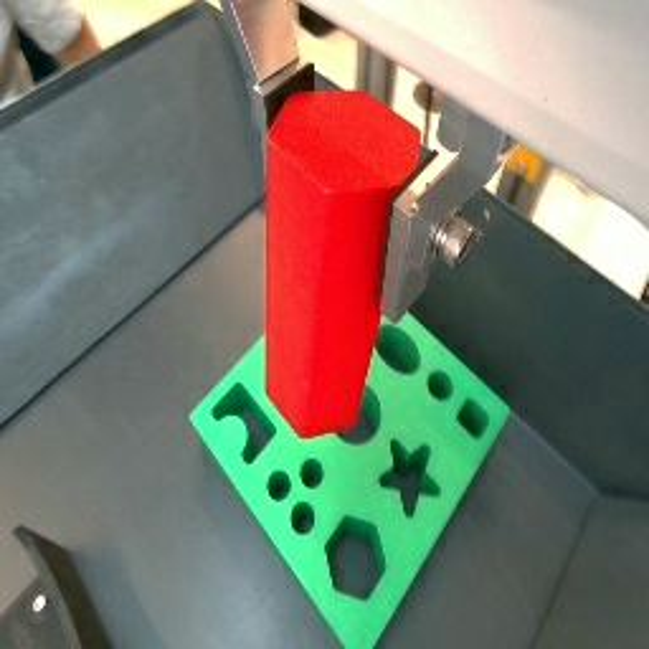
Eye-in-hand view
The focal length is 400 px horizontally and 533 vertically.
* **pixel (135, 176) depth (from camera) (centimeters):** 50.8
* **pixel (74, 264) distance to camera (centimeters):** 47.8
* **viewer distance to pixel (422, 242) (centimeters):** 11.4
